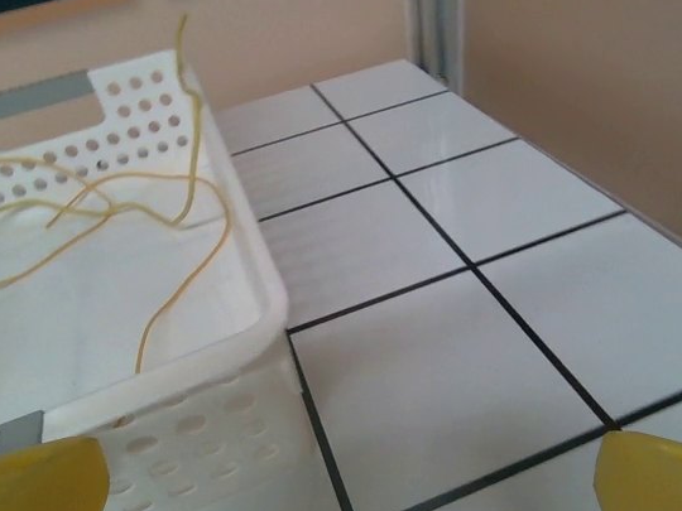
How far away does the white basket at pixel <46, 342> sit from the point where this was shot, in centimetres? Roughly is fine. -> around 26cm
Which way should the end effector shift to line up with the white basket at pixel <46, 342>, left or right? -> left
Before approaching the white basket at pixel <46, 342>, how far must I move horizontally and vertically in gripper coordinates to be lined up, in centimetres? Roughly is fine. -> 15cm to the left, 7cm down
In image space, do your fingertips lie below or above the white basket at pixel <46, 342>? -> below
